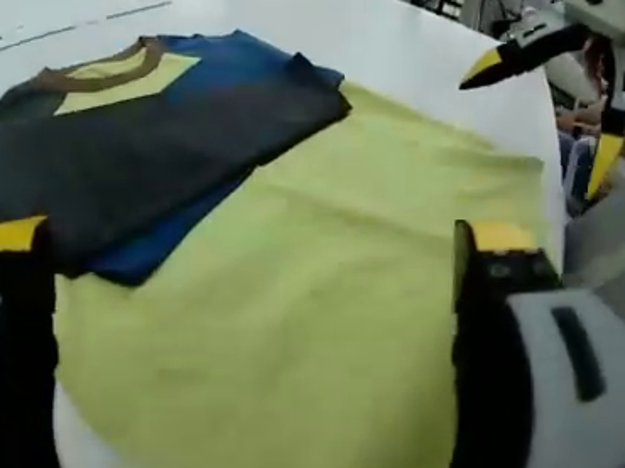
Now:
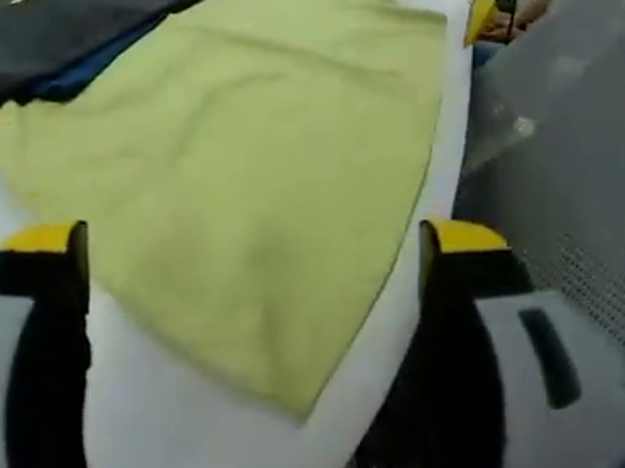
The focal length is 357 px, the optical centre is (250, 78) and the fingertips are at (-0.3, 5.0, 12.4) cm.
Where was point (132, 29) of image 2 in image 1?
[211, 188]
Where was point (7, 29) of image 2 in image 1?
[53, 154]
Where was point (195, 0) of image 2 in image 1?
[283, 148]
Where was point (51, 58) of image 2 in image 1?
[110, 216]
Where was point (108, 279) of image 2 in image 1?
out of view
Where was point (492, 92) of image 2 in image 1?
[587, 257]
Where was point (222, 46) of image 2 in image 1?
[319, 221]
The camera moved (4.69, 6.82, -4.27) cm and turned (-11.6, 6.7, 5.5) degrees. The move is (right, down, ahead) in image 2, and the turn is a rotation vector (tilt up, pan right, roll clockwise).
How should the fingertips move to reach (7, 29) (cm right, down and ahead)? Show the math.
Match in image 1: (53, 154)
Lens distortion: too large to triangulate
Depth ≈ 25.4 cm
Right of the camera ≈ -21.0 cm
Down from the camera ≈ -4.2 cm
From the fingertips = (right, down, depth) - fingertips = (-21.0, -4.2, 25.4) - (-0.3, 5.0, 12.4) = (-20.7, -9.2, 13.0) cm
Would the fingertips close on that exact spot? no
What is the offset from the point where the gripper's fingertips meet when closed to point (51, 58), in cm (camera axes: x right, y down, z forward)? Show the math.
Match in image 1: (110, 216)
Lens distortion: too large to triangulate
Depth ≈ 23.2 cm
Right of the camera ≈ -14.6 cm
Down from the camera ≈ -1.4 cm
From the fingertips = (right, down, depth) - fingertips = (-14.6, -1.4, 23.2) - (-0.3, 5.0, 12.4) = (-14.3, -6.4, 10.8) cm
Would the fingertips close on that exact spot? no
